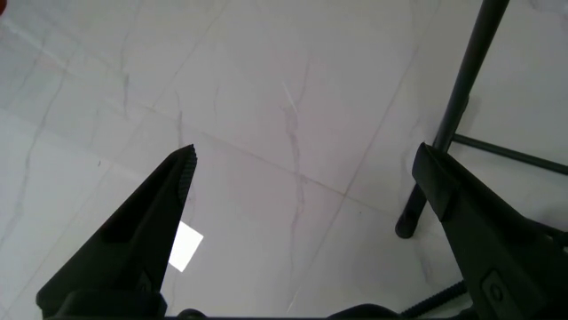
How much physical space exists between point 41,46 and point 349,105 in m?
1.50

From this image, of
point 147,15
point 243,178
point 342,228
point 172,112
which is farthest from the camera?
point 147,15

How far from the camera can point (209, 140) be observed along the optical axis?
2.915 feet

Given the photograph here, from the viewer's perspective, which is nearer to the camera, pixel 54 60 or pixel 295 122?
pixel 295 122

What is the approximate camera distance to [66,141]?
105.2 centimetres

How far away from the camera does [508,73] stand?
737mm

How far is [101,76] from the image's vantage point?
3.738ft

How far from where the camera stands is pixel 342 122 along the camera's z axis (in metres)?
0.80

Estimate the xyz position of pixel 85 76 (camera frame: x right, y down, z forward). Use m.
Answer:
(-0.805, -0.352, 1.167)

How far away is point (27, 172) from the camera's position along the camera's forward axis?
1.05m

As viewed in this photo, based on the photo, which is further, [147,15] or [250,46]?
[147,15]

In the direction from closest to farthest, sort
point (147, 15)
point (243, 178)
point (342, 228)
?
point (342, 228)
point (243, 178)
point (147, 15)

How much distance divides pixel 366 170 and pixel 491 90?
38.2 centimetres

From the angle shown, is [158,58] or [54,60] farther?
[54,60]

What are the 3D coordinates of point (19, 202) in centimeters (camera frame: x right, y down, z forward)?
(-92.9, 14.3, 100.5)

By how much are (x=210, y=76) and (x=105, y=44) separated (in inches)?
23.60

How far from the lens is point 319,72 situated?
2.903 feet

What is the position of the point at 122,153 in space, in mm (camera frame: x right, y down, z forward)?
(-535, -28, 959)

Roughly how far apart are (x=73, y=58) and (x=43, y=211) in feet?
2.26

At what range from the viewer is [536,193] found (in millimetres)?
613

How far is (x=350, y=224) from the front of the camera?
694mm

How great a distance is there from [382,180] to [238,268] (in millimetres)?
421

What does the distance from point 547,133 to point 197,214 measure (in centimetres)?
88.7
